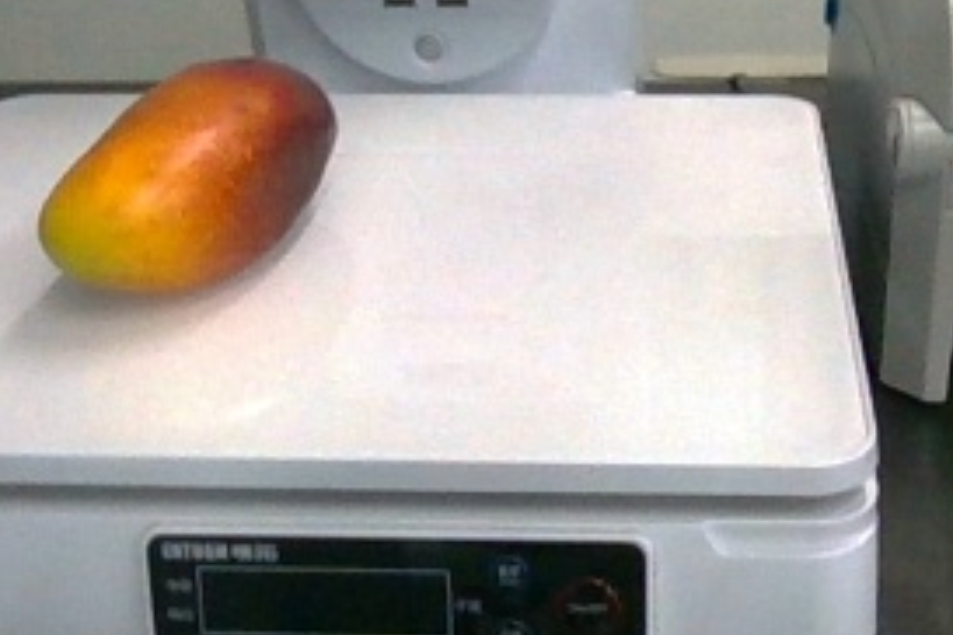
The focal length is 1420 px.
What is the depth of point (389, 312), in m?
0.430
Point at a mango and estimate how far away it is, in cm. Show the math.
Position in the image: (190, 179)
Endpoints: (123, 113), (267, 256)
Apparent size = √((267 - 123)² + (256 - 113)²) = 203 px
Actual size ≈ 5.9 cm
Distance = focal length × actual size / apparent size = 1420 × 5.9 / 203 = 41.3 cm
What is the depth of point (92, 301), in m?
0.438
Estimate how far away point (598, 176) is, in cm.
52.5
